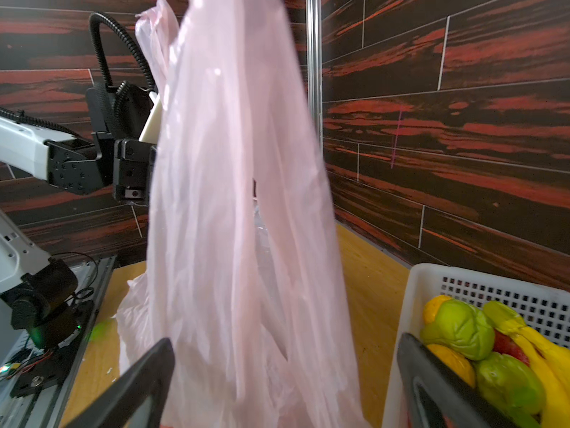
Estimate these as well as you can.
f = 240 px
I want to know how far the point at (556, 230) is from the camera. Measure in inches. No need to be exact. Reply in plain English.
It's about 14 inches away.
From this vantage point, how far off is the point at (371, 370) (inches)? No need to be exact. Reply in plain English.
Estimated at 15 inches.
Find which of the point at (541, 234) and the point at (439, 110) lies farther from the camera. Reply in plain English.
The farther one is the point at (439, 110).
Give me the depth of the point at (484, 354). Measure in inches. No need to be exact. Reply in plain English.
I'd say 12 inches.
Give the 3D distance separating the point at (371, 370) and the point at (556, 230). Measure in inches. No need to be exact. Reply in plain English.
Just about 13 inches.
